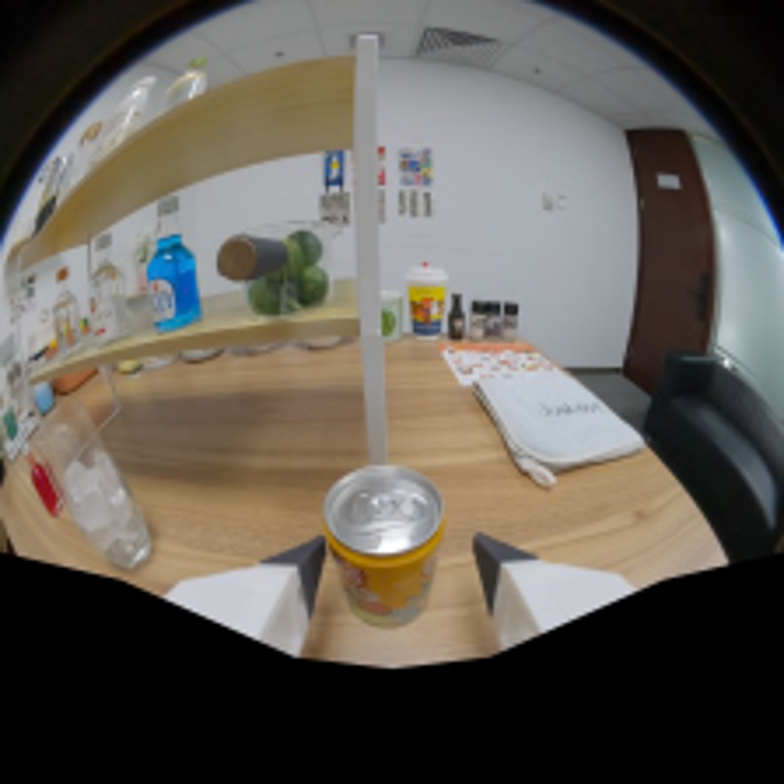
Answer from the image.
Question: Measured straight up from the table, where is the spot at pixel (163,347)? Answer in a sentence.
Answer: It's 15.3 cm up.

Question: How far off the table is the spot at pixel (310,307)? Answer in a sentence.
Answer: Its height is 16.1 cm.

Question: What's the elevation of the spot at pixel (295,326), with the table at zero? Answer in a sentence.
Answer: Its height is 15.6 cm.

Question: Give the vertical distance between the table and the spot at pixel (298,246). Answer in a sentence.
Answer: It's 19.9 cm up.

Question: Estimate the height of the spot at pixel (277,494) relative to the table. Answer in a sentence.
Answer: Its height is 0.0 cm.

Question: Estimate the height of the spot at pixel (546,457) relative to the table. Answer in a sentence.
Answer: Its height is 1.9 cm.

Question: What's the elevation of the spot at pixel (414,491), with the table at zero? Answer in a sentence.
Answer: Its height is 9.3 cm.

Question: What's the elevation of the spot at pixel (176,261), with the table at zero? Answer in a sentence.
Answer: Its height is 20.6 cm.

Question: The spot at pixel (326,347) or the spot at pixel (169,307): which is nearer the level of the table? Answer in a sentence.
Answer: It's the spot at pixel (326,347).

